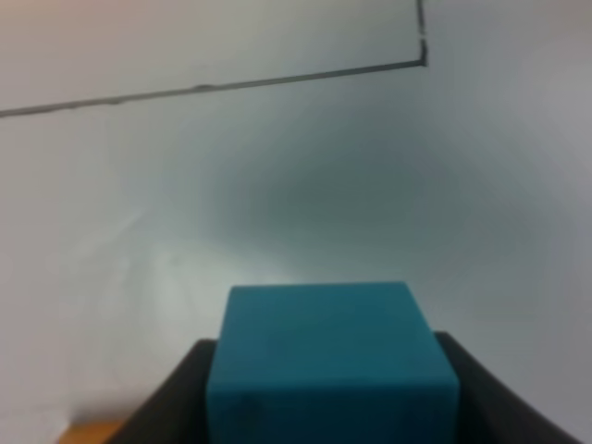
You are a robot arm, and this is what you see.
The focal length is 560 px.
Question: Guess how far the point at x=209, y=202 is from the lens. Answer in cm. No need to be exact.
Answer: It's about 25cm away.

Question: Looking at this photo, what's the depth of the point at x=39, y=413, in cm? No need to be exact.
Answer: It's about 27cm away.

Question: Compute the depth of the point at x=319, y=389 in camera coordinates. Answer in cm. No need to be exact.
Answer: It's about 10cm away.

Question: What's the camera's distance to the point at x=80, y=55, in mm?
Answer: Looks like 249mm.

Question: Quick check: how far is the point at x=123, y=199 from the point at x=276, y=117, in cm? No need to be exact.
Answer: They're about 8cm apart.

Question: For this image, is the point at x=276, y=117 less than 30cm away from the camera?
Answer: yes

